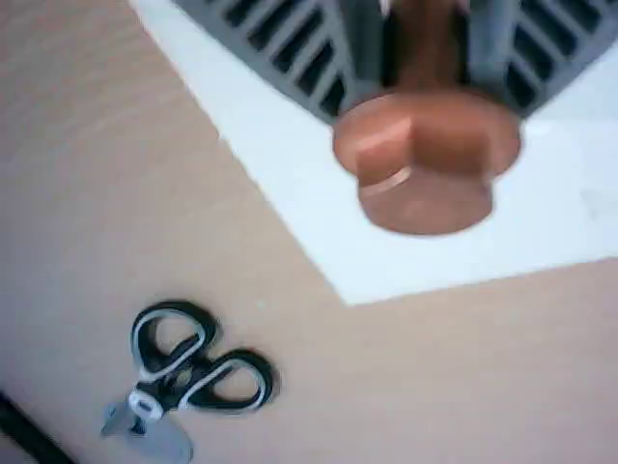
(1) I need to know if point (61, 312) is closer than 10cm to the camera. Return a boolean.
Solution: False
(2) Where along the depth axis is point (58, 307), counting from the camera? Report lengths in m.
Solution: I'd estimate 0.235m.
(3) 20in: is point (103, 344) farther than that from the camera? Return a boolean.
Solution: False
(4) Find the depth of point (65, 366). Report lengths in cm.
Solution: Roughly 24.4cm.
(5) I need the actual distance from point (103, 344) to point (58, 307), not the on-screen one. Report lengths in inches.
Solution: Around 1.2in.
